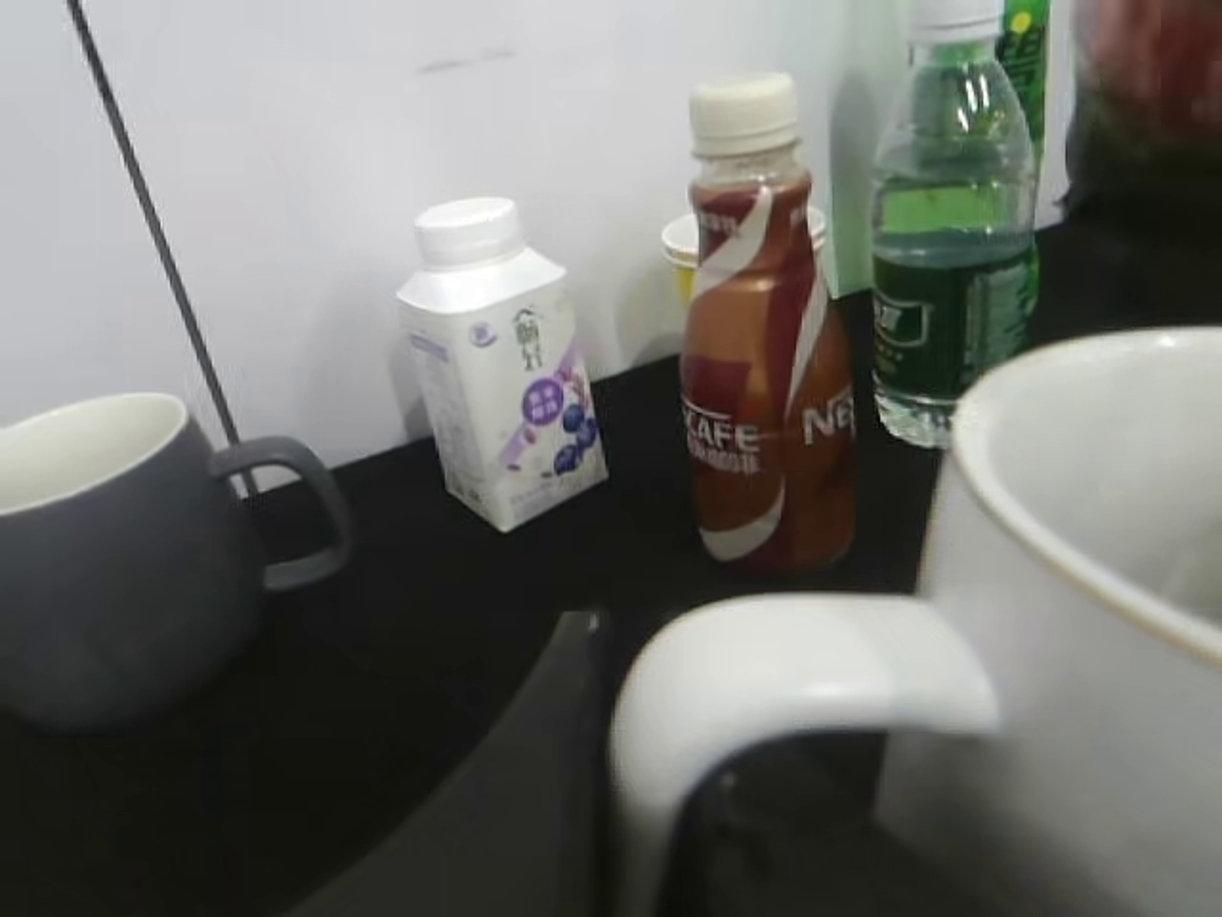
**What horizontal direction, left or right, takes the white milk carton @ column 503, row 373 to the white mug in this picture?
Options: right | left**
right

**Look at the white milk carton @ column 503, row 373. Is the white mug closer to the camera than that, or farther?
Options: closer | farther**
closer

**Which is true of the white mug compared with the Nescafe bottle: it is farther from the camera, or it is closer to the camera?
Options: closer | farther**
closer

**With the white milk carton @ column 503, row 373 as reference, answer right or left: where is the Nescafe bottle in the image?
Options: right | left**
right

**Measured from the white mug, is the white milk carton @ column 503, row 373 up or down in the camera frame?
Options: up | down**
up

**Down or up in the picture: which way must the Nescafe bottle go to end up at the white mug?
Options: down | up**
down

